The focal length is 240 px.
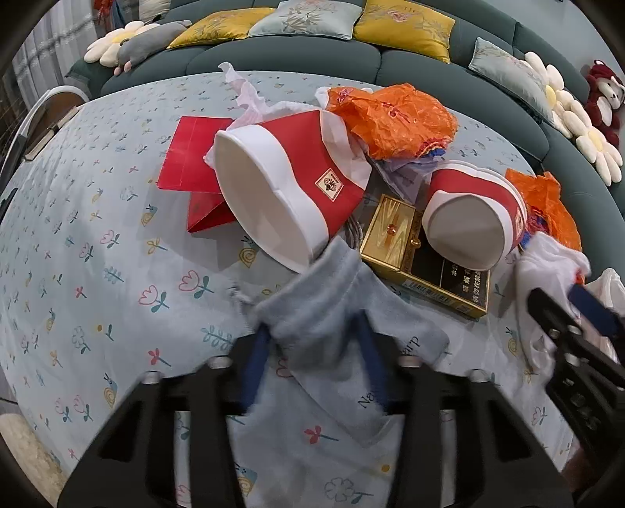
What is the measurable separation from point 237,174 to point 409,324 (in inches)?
4.58

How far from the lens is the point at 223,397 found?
63 mm

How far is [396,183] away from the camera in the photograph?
0.566ft

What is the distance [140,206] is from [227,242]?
0.10 m

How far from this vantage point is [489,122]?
0.54 metres

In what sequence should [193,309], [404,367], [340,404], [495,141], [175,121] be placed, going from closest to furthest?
[404,367]
[340,404]
[193,309]
[175,121]
[495,141]

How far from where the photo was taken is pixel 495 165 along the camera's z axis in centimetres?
22.0

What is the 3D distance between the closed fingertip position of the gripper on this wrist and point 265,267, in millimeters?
41

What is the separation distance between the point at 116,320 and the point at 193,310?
0.06 m

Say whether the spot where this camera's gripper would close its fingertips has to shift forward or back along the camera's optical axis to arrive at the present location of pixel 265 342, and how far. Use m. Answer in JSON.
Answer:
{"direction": "back", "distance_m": 0.034}

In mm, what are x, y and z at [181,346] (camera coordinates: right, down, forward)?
(-73, 52, 113)

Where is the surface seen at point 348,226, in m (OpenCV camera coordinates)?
(0.022, -0.017, 0.152)

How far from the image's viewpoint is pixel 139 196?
0.547ft

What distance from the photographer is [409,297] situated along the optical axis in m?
0.14

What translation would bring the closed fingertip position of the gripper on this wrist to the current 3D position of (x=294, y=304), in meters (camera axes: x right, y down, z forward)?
(-0.008, -0.013, -0.028)

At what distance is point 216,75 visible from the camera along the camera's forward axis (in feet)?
1.04

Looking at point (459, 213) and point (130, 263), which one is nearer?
point (459, 213)

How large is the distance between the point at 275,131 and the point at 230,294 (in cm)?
9.2

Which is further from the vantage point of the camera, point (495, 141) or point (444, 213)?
point (495, 141)

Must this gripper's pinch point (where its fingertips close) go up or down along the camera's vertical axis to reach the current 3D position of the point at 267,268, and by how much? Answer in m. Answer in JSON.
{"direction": "up", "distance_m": 0.026}

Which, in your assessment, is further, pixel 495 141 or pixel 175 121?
pixel 495 141

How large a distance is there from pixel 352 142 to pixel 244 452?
0.19 metres

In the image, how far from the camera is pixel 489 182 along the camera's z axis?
0.432ft

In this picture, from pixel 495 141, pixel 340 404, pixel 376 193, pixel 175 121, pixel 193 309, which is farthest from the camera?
pixel 495 141

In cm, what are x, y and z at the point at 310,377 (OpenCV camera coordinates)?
(-0.2, 6.1, 10.9)

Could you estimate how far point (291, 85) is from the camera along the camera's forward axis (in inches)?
11.00

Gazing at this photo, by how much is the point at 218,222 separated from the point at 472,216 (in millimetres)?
155
